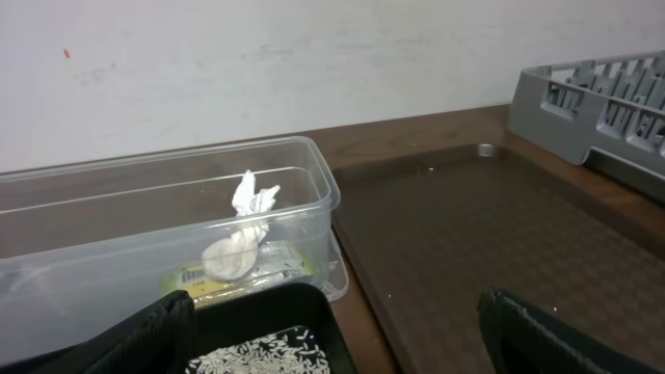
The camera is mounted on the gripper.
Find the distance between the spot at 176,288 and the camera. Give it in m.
Approximately 0.26 meters
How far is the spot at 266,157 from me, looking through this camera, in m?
Approximately 0.34 meters
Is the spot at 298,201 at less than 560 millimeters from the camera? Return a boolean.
True
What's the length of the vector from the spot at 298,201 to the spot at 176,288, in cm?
Approximately 15 centimeters
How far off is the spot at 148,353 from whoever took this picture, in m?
Approximately 0.08 meters
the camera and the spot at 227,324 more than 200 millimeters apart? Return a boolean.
True
